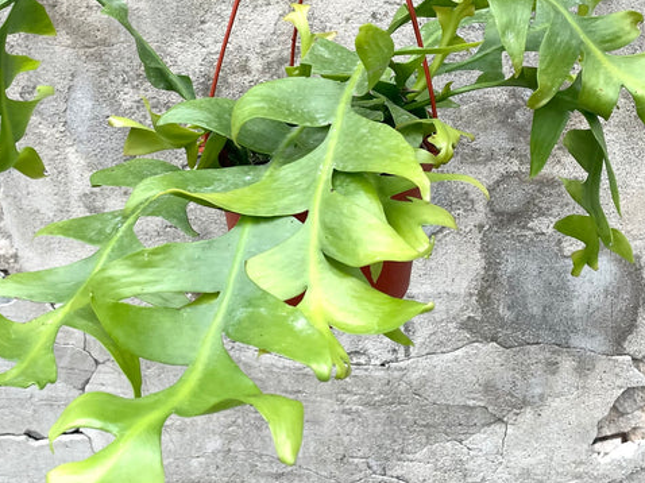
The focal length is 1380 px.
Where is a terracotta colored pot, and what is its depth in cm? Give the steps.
Pixel: (389, 270)
Edges: (227, 224), (410, 271)
Apparent size = √((410 - 227)² + (271 - 224)²) = 189 px
Actual size ≈ 12.3 cm
Depth = focal length · actual size / apparent size = 1380 · 12.3 / 189 = 89.8 cm
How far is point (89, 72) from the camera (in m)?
1.195
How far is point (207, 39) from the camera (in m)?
1.192
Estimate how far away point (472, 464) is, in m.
1.223
